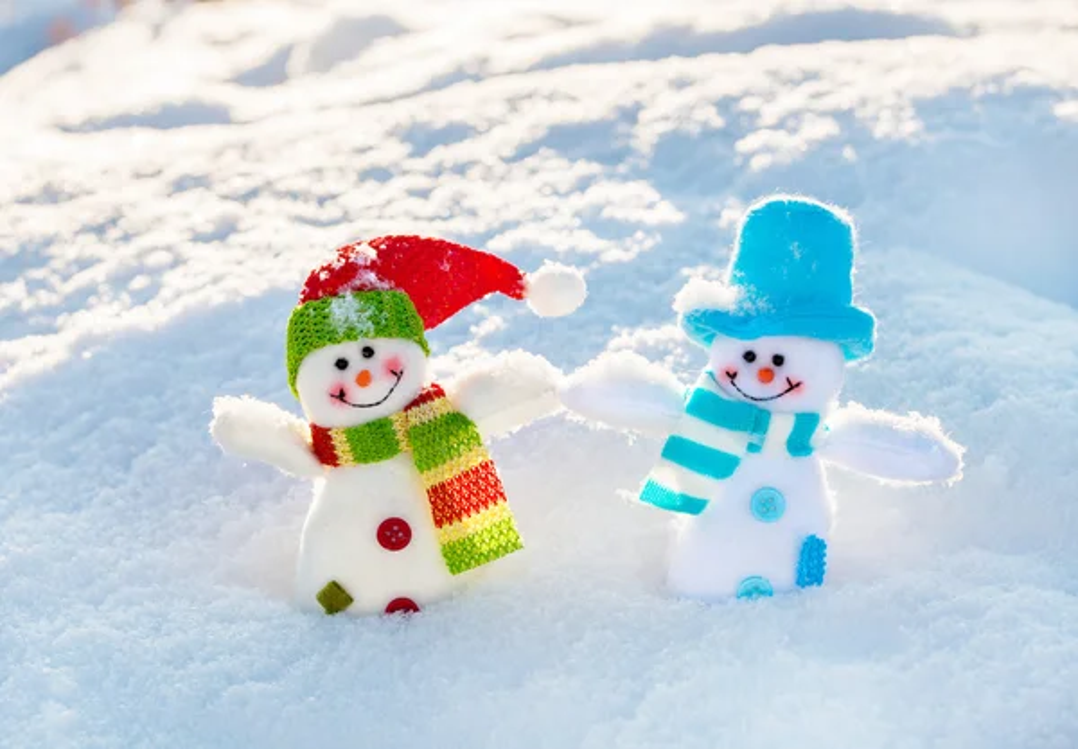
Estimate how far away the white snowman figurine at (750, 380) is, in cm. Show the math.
Opposite edges: (767, 197), (930, 482)
Actual size ≈ 12.3 cm
Size in the image = √((930 − 767)² + (482 − 197)²) = 328 px
Focal length ≈ 1920 px
Distance from the camera = focal length × actual size / size in the image = 1920 × 12.3 / 328 = 72.0 cm
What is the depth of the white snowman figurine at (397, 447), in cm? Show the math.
Opposite edges: (397, 234), (397, 611)
Actual size ≈ 14.3 cm
Size in the image = 611 − 234 = 377 px
Distance from the camera = focal length × actual size / size in the image = 1920 × 14.3 / 377 = 72.8 cm
